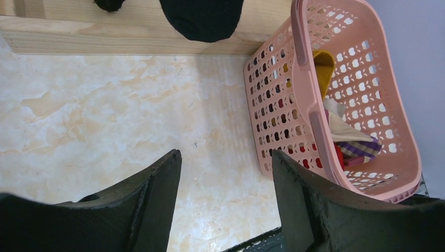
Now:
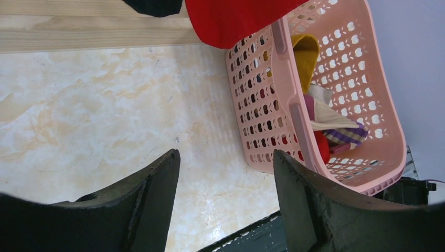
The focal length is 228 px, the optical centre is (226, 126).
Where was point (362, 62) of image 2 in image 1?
[376, 79]
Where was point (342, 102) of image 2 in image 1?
[355, 116]
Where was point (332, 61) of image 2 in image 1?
[346, 77]
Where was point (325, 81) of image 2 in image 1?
[338, 96]
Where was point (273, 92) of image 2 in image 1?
[291, 102]
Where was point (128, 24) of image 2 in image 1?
[159, 33]
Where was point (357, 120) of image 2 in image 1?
[371, 134]
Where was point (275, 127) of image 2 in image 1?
[293, 136]
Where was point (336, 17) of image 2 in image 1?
[350, 35]
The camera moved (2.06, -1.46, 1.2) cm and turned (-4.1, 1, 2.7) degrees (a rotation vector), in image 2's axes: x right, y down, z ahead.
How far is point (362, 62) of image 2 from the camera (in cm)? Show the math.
In image 1: (376, 79)
Lens distortion: small
With the camera's turn undone = (376, 79) rotated by (4.1, -1, -2.7) degrees = (370, 55)
Parallax in x = 370 − 362 = 8 px, too small to triangulate
Depth ≈ 35.7 cm
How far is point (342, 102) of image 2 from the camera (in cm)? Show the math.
In image 1: (355, 116)
Lens distortion: small
With the camera's turn undone = (355, 116) rotated by (4.1, -1, -2.7) degrees = (350, 94)
Parallax in x = 350 − 342 = 8 px, too small to triangulate
Depth ≈ 39.1 cm
